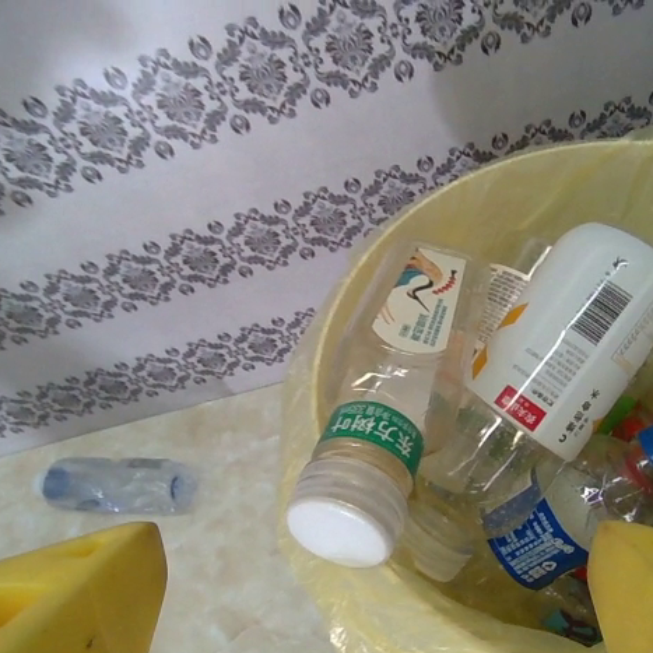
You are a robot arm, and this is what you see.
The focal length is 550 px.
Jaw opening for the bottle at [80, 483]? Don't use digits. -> Six centimetres.
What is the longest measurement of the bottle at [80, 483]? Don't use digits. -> Seventeen centimetres.
